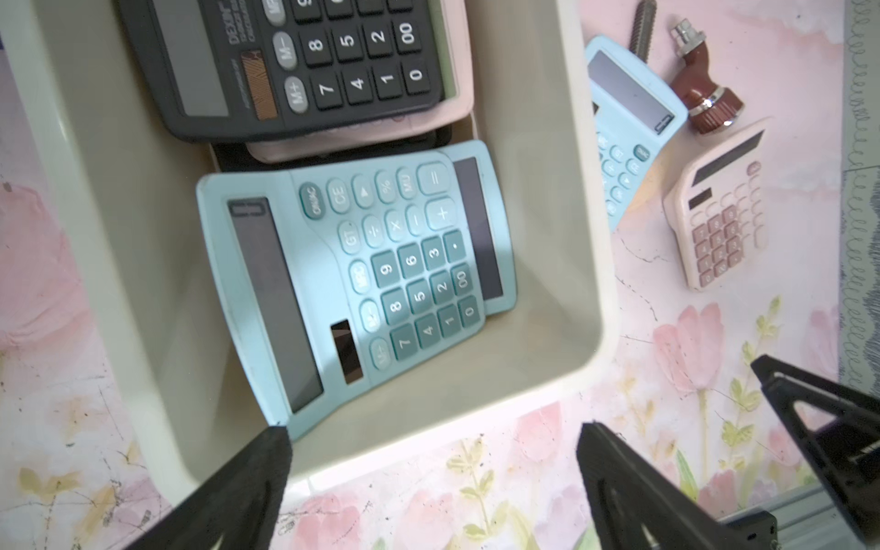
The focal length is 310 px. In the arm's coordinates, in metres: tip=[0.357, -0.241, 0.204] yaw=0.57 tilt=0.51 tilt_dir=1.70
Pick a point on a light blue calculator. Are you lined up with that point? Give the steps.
Light blue calculator: pixel (356, 272)
Where the gripper would land: (399, 356)
Gap right in the picture ≈ -0.024 m
Gap up in the picture ≈ 0.048 m
Picture right, in the arm's axes = (cos(yaw), sin(yaw)) = (cos(0.57), sin(0.57)) = (0.842, 0.540)
Picture up, in the arm's axes = (-sin(yaw), cos(yaw)) = (-0.540, 0.842)
Move = gap right × picture right + gap up × picture up = -0.024 × (0.842, 0.540) + 0.048 × (-0.540, 0.842) = (-0.046, 0.027) m
New position = tip + move = (0.357, -0.241) + (-0.046, 0.027) = (0.311, -0.214) m
Length of the move = √((-0.046)² + 0.027²) = 0.053 m
Lined up (within 0.02 m)? 0.053 ≥ 0.02, so no
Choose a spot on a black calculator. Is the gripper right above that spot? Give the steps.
Black calculator: pixel (294, 63)
Where the gripper would land: (399, 356)
Gap right in the picture ≈ -0.055 m
Gap up in the picture ≈ 0.149 m
Picture right, in the arm's axes = (cos(yaw), sin(yaw)) = (cos(0.57), sin(0.57)) = (0.842, 0.540)
Picture up, in the arm's axes = (-sin(yaw), cos(yaw)) = (-0.540, 0.842)
Move = gap right × picture right + gap up × picture up = -0.055 × (0.842, 0.540) + 0.149 × (-0.540, 0.842) = (-0.127, 0.096) m
New position = tip + move = (0.357, -0.241) + (-0.127, 0.096) = (0.230, -0.145) m
Length of the move = √((-0.127)² + 0.096²) = 0.159 m
Lined up (within 0.02 m)? 0.159 ≥ 0.02, so no
